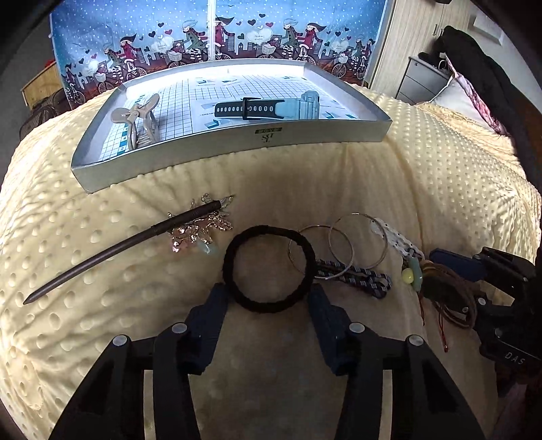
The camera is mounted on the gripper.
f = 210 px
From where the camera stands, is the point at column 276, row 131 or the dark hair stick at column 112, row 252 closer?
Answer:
the dark hair stick at column 112, row 252
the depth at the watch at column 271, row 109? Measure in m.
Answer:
about 0.17 meters
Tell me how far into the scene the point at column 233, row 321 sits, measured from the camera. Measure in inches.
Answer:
about 4 inches
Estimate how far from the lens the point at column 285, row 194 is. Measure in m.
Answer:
about 0.15 meters
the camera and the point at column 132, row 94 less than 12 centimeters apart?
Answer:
nope
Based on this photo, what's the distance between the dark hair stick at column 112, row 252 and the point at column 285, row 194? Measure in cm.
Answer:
about 13 centimeters
